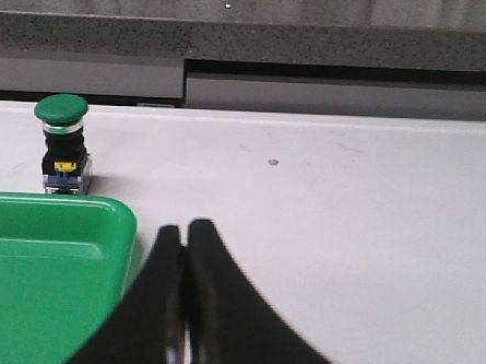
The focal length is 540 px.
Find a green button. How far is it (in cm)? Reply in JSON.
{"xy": [61, 109], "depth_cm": 38.6}
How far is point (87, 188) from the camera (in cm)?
42.6
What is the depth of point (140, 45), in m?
0.517
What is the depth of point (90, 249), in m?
0.369
